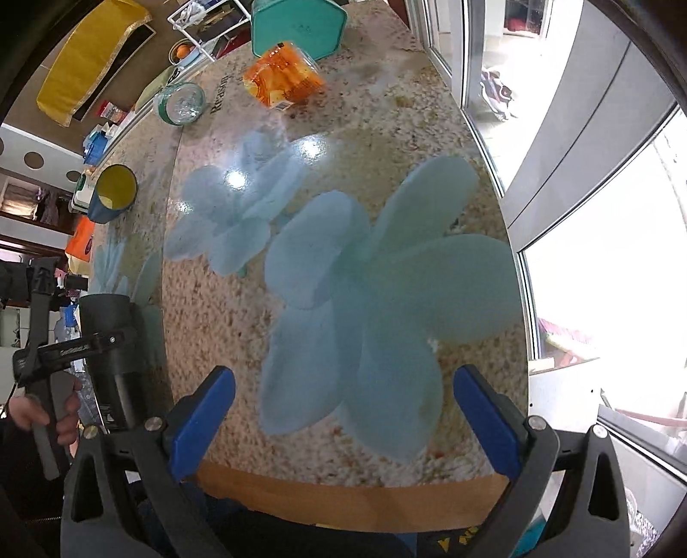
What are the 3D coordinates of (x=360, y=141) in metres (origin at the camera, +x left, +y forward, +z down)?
(-0.013, 0.180, -0.117)

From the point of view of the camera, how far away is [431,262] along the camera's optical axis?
15.8 centimetres

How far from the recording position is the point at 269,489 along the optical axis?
0.18 metres

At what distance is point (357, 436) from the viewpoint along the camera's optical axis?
16.1cm

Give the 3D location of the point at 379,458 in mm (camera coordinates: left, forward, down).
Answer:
(-25, 155, 115)

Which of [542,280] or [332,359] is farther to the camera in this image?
[542,280]

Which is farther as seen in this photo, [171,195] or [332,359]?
[171,195]

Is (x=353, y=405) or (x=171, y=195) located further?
(x=171, y=195)

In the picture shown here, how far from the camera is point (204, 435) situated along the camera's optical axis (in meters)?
0.08

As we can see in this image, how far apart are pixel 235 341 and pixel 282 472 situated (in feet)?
0.38

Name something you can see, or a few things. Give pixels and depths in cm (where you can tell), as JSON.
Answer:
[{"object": "tan wooden band", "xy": [343, 498]}, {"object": "white wire rack", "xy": [207, 26]}, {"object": "worktop", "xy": [207, 300], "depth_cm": 20.9}]

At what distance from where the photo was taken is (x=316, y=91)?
19.9 cm

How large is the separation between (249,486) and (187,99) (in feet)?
1.44

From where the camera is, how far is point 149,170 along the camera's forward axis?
28.0 centimetres

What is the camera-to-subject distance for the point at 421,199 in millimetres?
163

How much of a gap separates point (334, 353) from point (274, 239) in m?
0.10

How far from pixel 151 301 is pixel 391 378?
26.3cm

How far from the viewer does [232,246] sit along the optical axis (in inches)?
8.10
